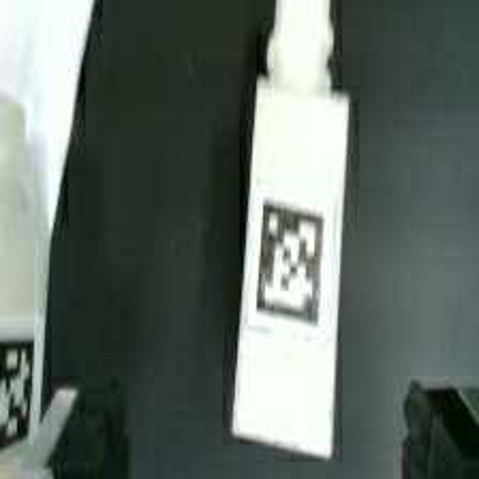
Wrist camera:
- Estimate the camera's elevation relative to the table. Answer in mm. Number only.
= 137
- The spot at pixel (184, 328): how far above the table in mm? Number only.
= 0
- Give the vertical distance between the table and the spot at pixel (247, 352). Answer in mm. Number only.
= 28
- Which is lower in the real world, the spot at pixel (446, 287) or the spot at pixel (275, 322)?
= spot at pixel (446, 287)
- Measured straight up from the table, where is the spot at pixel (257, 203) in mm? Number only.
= 29
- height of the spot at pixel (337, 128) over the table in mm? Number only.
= 31
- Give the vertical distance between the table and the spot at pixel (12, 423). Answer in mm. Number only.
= 17
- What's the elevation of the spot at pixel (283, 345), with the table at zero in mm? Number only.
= 28
